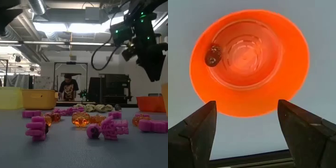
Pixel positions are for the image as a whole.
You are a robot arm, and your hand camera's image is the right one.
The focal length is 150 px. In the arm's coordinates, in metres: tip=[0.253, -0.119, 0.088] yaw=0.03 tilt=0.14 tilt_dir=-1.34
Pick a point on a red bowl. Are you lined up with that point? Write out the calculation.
Red bowl: pixel (249, 61)
Going straight down, the gripper lands at: (238, 63)
Offset right in the image ≈ 0.013 m
Offset up in the image ≈ 0.003 m
Image right, in the arm's axes = (cos(yaw), sin(yaw)) = (cos(0.03), sin(0.03)) = (1.000, 0.030)
Image up, in the arm's axes = (-sin(yaw), cos(yaw)) = (-0.030, 1.000)
Move = offset right × image right + offset up × image up = 0.013 × (1.000, 0.030) + 0.003 × (-0.030, 1.000) = (0.013, 0.003) m
New position = tip + move = (0.253, -0.119) + (0.013, 0.003) = (0.266, -0.116) m
Length of the move = √(0.013² + 0.003²) = 0.013 m
Lined up (within 0.02 m)? 0.013 < 0.02, so yes
